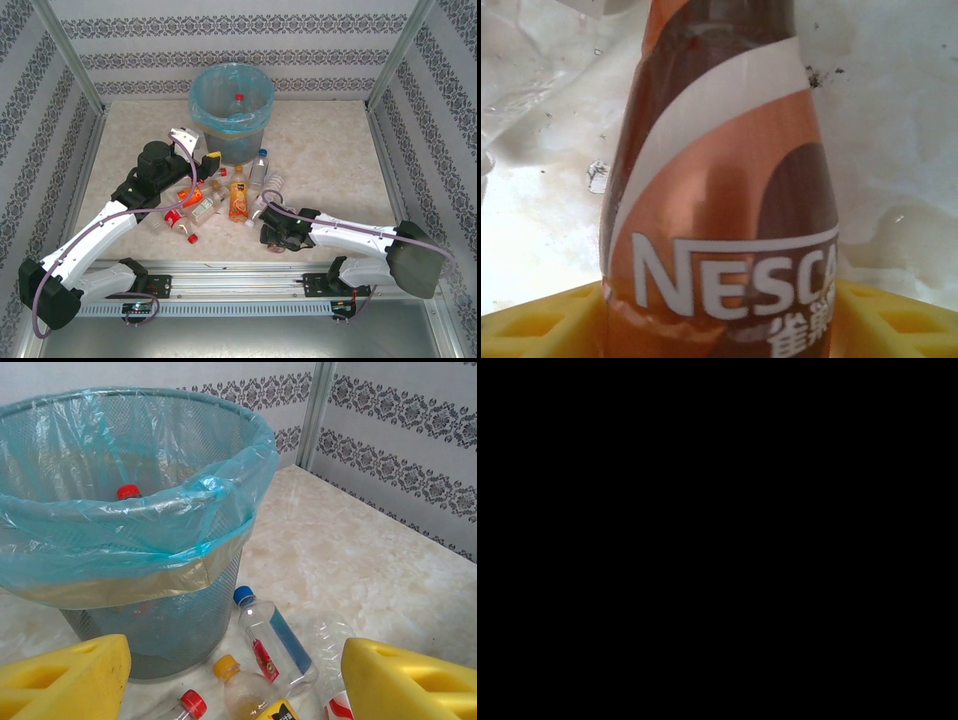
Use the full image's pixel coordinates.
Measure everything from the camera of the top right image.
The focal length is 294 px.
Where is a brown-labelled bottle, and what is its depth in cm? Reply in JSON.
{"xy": [719, 186], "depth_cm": 5.9}
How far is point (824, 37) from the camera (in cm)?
8.4
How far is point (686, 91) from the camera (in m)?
0.061
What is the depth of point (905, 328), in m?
0.071
